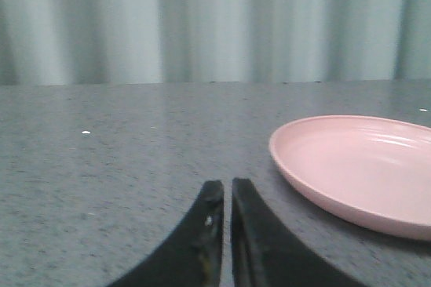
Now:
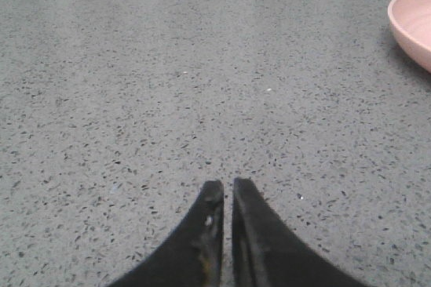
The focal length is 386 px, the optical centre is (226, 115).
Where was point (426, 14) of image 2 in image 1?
[304, 142]
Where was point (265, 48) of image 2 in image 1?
[169, 179]
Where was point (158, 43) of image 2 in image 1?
[63, 181]
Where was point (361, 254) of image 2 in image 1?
out of view
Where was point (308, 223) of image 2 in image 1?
out of view
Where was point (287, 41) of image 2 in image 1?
[189, 172]
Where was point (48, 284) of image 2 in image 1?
out of view
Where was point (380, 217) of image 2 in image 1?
out of view
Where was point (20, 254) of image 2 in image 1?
out of view
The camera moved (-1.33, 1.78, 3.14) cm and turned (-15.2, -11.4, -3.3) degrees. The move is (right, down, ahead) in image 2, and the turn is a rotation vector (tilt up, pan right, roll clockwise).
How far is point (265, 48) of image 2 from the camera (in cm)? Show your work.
Match in image 1: (169, 179)
Lens distortion: small
Corrected for the turn = (169, 179) rotated by (15.2, 11.4, 3.3) degrees = (246, 74)
Disparity in y = 74 - 48 = 26 px
Pixels from centre = 74 - 115 = -41 px
Depth = (focal length * move down - pixels from centre * move ahead) / disparity = (386 * 1.78 - (-41) * 3.14) / 26 = (687.08 - (-128.74)) / 26 = 815.82 / 26 = 31.4 cm
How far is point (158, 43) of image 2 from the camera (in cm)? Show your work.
Match in image 1: (63, 181)
Lens distortion: small
Corrected for the turn = (63, 181) rotated by (15.2, 11.4, 3.3) degrees = (148, 70)
Disparity in y = 70 - 43 = 27 px
Pixels from centre = 70 - 115 = -45 px
Depth = (focal length * move down - pixels from centre * move ahead) / disparity = (386 * 1.78 - (-45) * 3.14) / 27 = (687.08 - (-141.3)) / 27 = 828.38 / 27 = 30.7 cm
